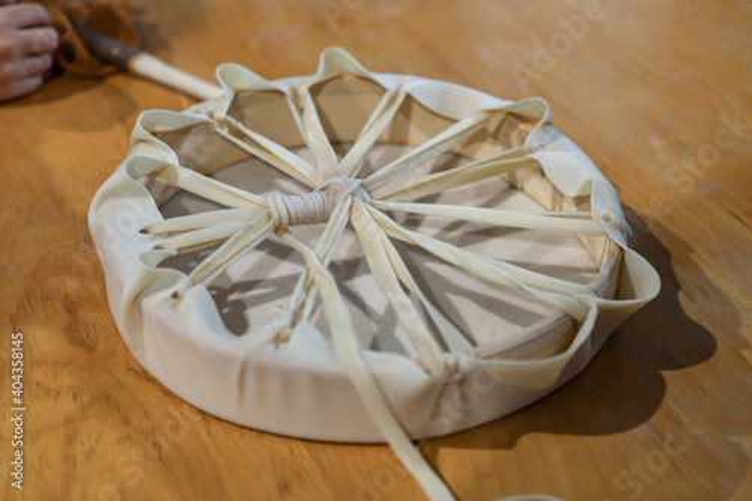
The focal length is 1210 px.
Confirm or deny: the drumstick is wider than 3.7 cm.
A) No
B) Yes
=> A
